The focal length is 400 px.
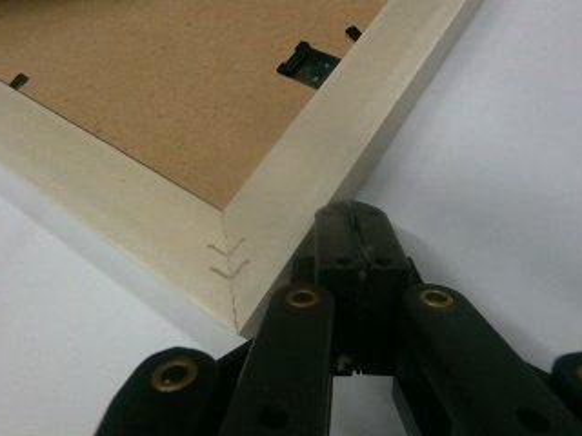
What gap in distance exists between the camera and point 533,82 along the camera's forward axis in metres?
0.131

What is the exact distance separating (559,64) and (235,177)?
0.389ft

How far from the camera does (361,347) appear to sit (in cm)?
7.8

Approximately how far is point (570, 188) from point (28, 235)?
172mm

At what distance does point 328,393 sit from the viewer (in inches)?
2.06

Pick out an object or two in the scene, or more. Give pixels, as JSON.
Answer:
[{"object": "black hanger clip", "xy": [310, 62]}]

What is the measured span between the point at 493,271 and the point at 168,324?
0.284 ft

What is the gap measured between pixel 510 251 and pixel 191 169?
0.349 ft

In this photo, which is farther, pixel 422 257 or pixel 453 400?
pixel 422 257

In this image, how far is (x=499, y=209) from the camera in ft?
0.373

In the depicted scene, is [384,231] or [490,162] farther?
[490,162]

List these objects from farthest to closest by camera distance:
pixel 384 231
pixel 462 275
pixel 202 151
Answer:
pixel 202 151
pixel 462 275
pixel 384 231

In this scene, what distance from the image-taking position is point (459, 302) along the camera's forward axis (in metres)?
0.069

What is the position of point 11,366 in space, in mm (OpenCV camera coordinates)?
(-80, 42, 116)

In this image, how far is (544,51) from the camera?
0.136 meters

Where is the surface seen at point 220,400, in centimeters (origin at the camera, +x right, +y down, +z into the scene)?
(-1.0, 2.7, 5.8)

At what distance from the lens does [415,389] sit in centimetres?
6.8

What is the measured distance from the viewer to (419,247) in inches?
4.43
